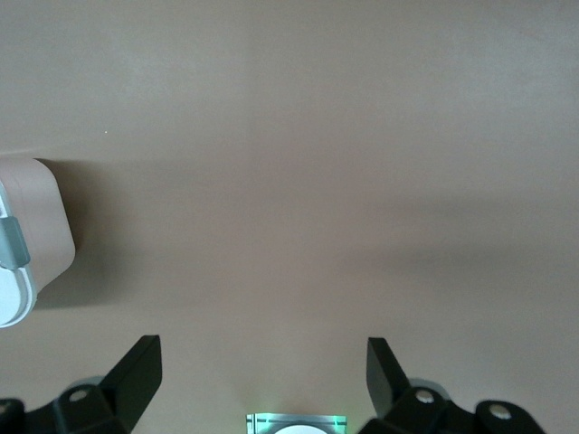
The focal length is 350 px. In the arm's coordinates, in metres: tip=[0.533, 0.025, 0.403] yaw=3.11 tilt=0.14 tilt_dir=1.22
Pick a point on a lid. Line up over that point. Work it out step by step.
Lid: pixel (16, 282)
Going straight down, the gripper lands at: (293, 193)
Error right in the image ≈ -0.348 m
Error up in the image ≈ -0.086 m
Image right, in the arm's axes = (cos(yaw), sin(yaw)) = (cos(3.11), sin(3.11)) = (-1.000, 0.032)
Image up, in the arm's axes = (-sin(yaw), cos(yaw)) = (-0.032, -1.000)
Move = error right × image right + error up × image up = -0.348 × (-1.000, 0.032) + (-0.086) × (-0.032, -1.000) = (0.351, 0.075) m
Target = tip + move = (0.533, 0.025) + (0.351, 0.075) = (0.884, 0.100) m
Length of the move = √(0.351² + 0.075²) = 0.359 m
Lined up before moving (within 0.02 m)? 0.359 ≥ 0.02, so no
